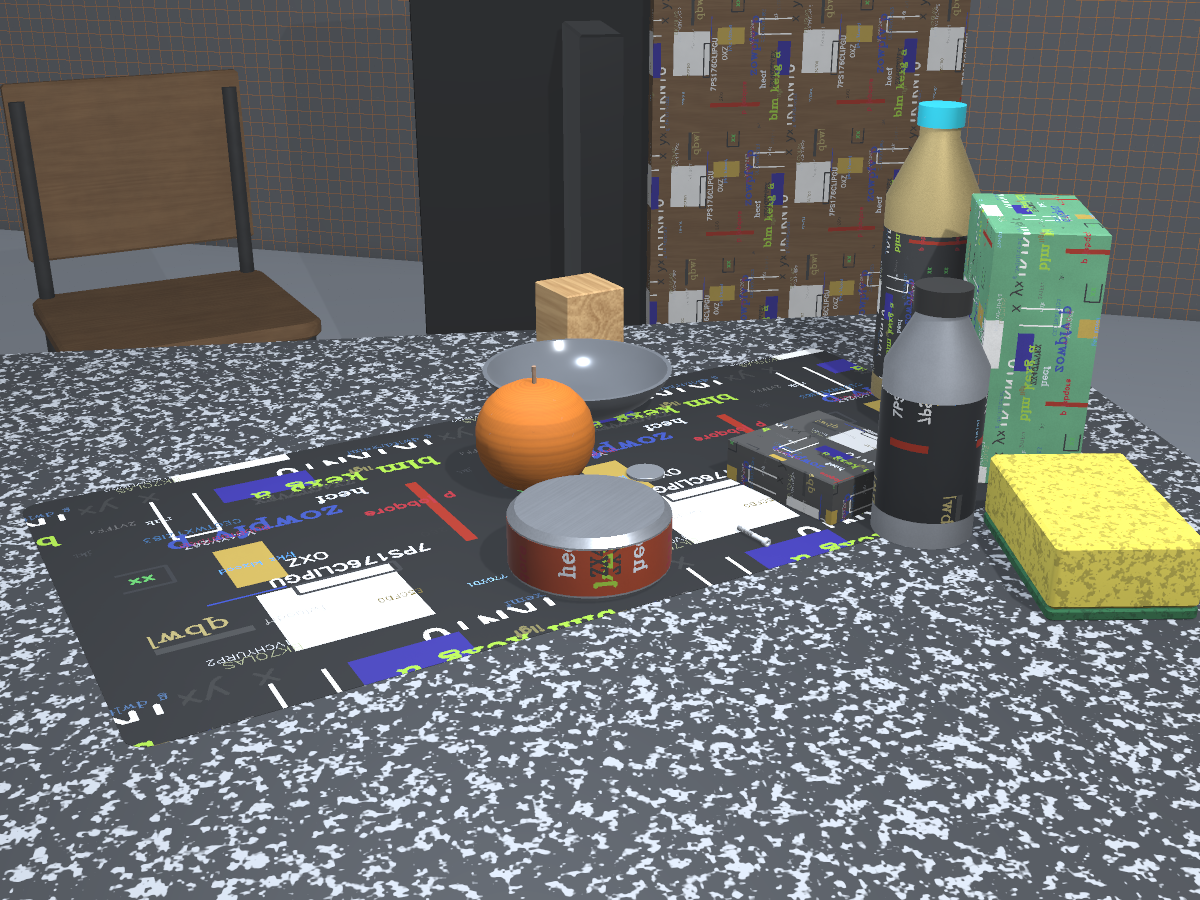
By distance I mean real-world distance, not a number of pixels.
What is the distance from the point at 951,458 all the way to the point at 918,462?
0.055 feet

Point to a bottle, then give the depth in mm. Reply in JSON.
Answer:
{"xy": [931, 422], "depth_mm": 710}

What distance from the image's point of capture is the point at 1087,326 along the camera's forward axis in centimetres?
77.3

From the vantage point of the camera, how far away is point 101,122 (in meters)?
2.54

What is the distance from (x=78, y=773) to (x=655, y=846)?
234mm

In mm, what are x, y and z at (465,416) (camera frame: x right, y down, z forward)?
(-89, -22, 918)

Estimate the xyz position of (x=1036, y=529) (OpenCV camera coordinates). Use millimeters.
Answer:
(215, 39, 680)

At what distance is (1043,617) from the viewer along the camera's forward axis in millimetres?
671

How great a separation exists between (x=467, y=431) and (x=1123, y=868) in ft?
1.66

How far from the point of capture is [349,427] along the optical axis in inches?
35.44

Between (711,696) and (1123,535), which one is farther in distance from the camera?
(1123,535)

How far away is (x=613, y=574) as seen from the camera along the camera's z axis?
67.6 cm

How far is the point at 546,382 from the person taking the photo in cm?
79.2

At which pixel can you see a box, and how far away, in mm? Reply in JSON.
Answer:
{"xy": [1035, 317], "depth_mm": 774}

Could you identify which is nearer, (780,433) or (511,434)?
(511,434)

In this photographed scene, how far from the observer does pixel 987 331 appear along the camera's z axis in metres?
0.78

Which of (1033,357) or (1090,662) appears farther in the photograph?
(1033,357)

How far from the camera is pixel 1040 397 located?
31.17 inches

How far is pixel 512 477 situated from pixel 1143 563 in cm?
33.4
